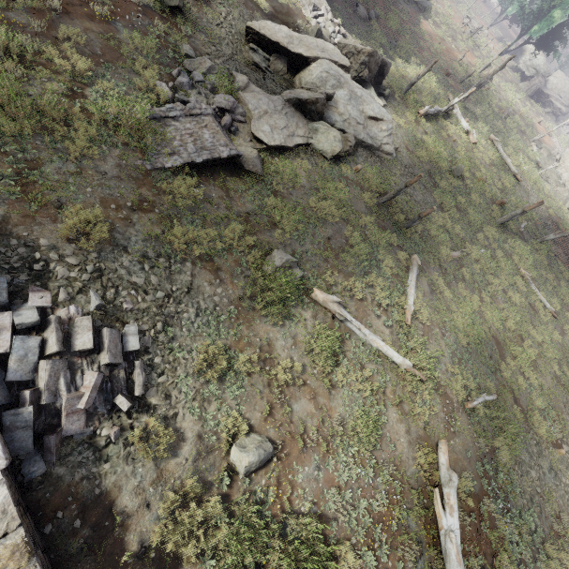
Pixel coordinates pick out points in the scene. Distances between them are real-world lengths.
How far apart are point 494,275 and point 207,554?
66.3 feet

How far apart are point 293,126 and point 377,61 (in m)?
10.7

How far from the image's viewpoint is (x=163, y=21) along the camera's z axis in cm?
1168

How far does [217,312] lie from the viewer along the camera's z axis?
26.8ft

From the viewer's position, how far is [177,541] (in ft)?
18.7

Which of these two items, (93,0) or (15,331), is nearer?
(15,331)

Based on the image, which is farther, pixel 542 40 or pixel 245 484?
pixel 542 40

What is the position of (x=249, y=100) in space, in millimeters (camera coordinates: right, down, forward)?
(-1400, -7453, 12126)

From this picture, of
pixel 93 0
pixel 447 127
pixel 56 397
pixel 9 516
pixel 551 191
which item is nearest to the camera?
pixel 9 516

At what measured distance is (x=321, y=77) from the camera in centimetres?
1475

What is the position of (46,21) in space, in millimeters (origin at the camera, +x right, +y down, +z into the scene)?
(-6810, -7541, 8626)

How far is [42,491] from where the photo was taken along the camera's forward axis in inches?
193

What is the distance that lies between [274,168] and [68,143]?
663 cm

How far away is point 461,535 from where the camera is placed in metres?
8.40

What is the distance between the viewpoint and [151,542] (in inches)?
219

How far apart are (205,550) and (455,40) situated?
57.7 m

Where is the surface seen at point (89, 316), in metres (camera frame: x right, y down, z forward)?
(-3.88, 0.63, 6.03)

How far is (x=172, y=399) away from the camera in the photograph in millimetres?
6714

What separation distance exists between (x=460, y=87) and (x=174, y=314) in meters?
39.9

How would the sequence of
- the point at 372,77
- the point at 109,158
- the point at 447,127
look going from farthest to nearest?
the point at 447,127 > the point at 372,77 > the point at 109,158

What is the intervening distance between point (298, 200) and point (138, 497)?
984 cm

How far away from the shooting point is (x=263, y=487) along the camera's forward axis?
694 cm

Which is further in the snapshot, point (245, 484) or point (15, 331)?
point (245, 484)
